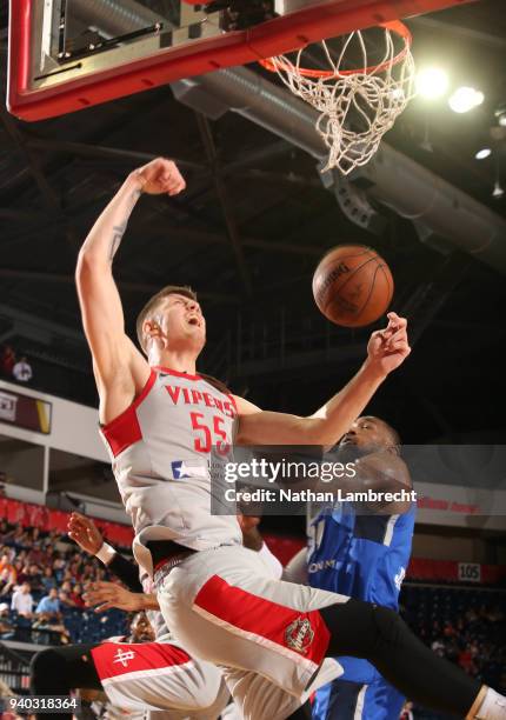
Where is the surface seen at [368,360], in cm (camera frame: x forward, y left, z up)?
(333, -41, 0)

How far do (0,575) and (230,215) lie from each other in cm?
770

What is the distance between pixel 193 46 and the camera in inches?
164

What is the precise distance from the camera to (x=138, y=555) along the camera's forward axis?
317 cm

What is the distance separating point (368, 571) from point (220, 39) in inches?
97.6

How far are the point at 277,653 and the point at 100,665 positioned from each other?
1449 millimetres

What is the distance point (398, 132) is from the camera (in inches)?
578

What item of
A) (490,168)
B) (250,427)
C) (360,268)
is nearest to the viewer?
(250,427)

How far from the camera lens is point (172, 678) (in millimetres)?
4215

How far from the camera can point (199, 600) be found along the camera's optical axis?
2.90m

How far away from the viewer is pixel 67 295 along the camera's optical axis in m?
20.6

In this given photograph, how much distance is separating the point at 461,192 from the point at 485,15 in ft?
10.9

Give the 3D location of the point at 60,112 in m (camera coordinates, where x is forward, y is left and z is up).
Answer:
(4.61, 0.93, 1.20)

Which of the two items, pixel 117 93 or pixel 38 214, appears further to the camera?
pixel 38 214

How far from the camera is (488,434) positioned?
2105 centimetres

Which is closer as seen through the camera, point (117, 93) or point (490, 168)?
point (117, 93)

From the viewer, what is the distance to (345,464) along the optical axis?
16.0 ft

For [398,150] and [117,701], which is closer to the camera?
[117,701]

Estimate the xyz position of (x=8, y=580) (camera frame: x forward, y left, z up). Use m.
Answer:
(13.13, 3.37, -3.05)

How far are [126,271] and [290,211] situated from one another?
359cm

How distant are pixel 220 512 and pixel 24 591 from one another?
10551 mm

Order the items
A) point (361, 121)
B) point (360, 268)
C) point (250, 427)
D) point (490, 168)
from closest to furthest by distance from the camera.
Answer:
1. point (250, 427)
2. point (360, 268)
3. point (361, 121)
4. point (490, 168)

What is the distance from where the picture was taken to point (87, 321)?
320 centimetres
